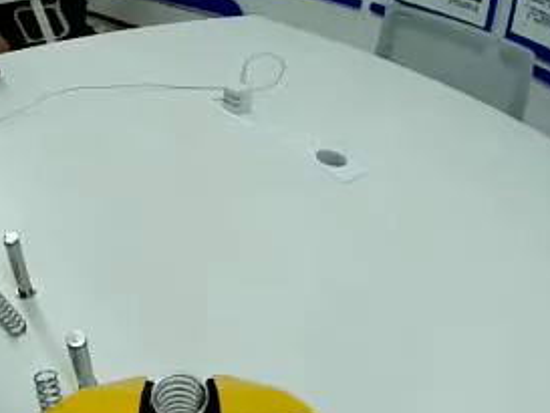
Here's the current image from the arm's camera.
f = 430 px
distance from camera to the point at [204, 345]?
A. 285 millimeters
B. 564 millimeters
A
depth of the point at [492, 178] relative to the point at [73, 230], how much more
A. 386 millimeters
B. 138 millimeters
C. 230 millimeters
C
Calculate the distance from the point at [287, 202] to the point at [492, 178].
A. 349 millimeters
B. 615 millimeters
A
